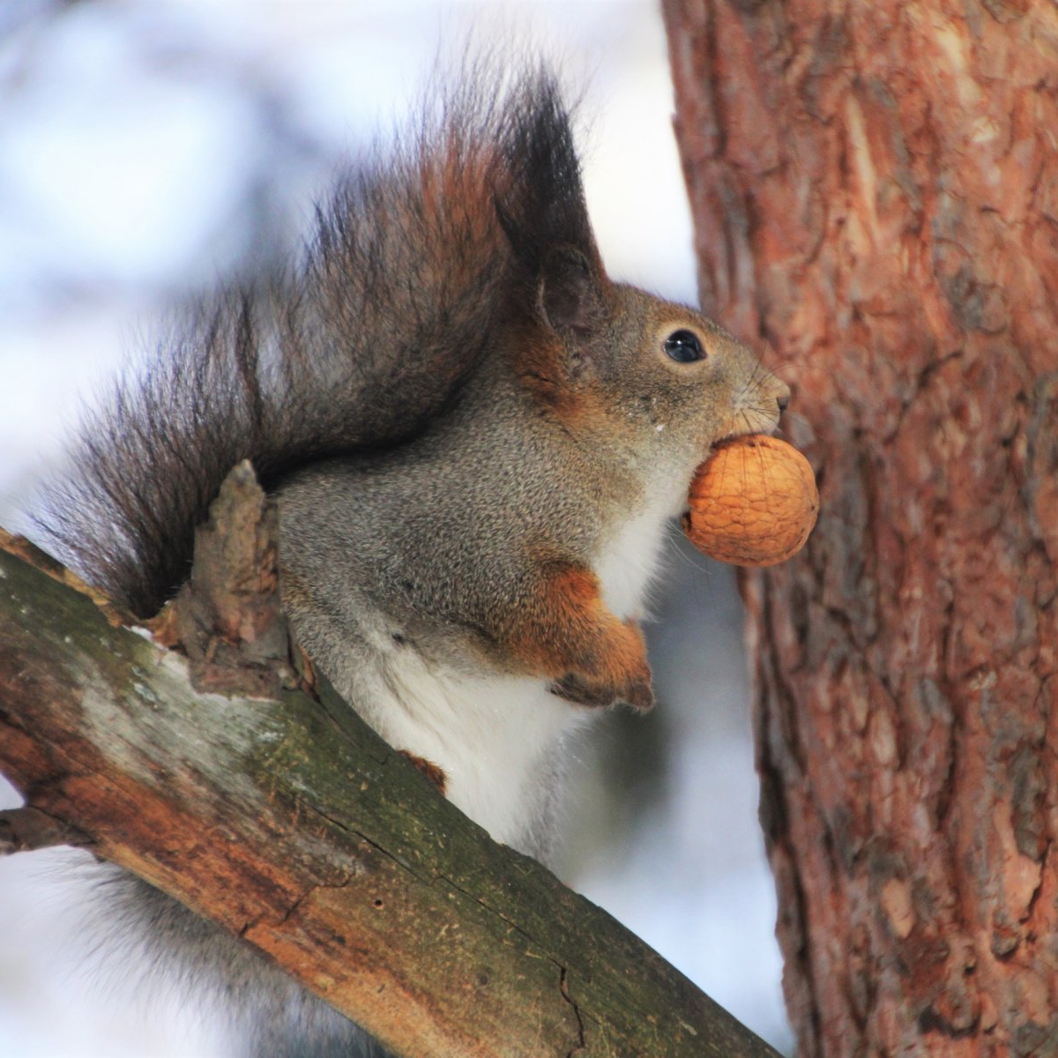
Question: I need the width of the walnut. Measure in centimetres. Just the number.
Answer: 3.3

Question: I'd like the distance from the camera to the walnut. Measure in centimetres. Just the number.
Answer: 53.5

